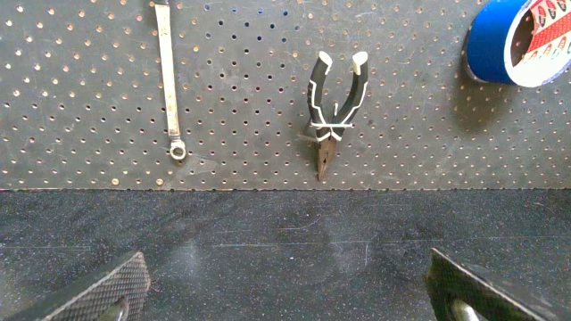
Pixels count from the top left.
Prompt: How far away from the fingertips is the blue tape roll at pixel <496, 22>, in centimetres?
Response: ~34.2 cm

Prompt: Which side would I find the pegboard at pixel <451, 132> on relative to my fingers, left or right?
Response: right

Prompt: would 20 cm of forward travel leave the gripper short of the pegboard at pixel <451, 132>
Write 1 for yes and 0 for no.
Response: 1

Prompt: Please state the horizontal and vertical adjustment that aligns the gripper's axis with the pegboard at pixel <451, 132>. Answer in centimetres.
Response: right by 20.3 cm and down by 5.8 cm

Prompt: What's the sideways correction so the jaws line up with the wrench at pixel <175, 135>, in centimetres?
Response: left by 13.5 cm

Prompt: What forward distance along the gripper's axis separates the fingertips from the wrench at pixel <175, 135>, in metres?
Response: ~0.233 m

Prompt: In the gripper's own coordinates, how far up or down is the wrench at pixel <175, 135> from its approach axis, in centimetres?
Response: down by 4.7 cm

